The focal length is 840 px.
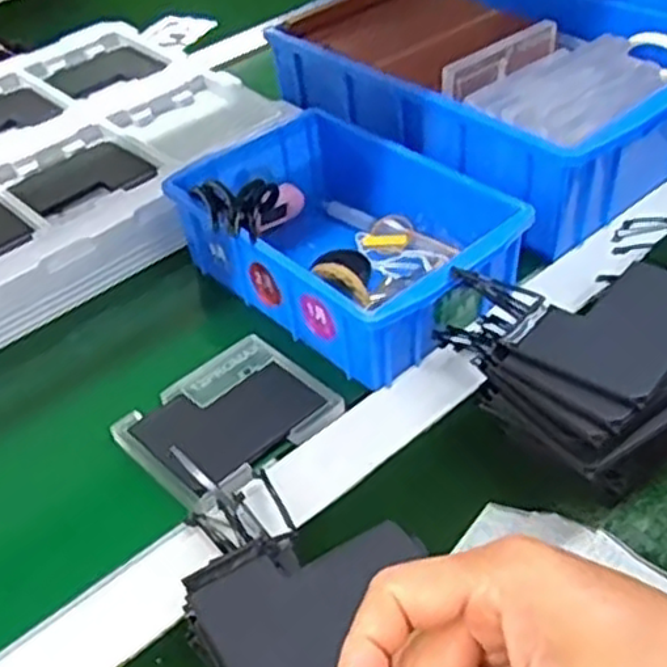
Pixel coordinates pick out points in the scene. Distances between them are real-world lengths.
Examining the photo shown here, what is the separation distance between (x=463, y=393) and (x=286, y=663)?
0.197 m

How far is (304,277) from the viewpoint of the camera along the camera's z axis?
0.449m

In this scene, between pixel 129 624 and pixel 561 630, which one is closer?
pixel 561 630

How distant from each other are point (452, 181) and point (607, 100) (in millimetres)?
114

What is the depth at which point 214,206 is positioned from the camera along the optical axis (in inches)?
19.63

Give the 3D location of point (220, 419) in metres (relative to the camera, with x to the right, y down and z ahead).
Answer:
(-0.061, 0.047, 0.455)

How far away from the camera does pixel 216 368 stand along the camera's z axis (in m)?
0.480

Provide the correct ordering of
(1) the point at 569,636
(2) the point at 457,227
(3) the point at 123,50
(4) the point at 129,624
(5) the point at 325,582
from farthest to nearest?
(3) the point at 123,50, (2) the point at 457,227, (4) the point at 129,624, (5) the point at 325,582, (1) the point at 569,636

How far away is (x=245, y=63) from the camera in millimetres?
682

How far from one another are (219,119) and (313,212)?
12.1cm

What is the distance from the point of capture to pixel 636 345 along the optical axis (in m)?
0.380

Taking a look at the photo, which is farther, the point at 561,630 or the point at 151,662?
the point at 151,662

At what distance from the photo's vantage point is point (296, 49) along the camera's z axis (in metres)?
0.628

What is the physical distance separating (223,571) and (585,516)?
0.575ft

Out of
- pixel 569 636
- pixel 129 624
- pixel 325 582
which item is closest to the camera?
pixel 569 636

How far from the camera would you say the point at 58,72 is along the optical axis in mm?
716

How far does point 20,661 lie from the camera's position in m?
0.359

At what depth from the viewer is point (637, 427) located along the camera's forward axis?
355 mm

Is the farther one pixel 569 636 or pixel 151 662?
pixel 151 662

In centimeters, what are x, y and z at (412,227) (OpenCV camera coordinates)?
(5.3, -7.1, 56.8)

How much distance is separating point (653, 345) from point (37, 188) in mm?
421

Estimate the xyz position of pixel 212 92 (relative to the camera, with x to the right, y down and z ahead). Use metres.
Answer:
(-0.096, -0.191, 0.681)

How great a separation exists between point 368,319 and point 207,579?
156mm
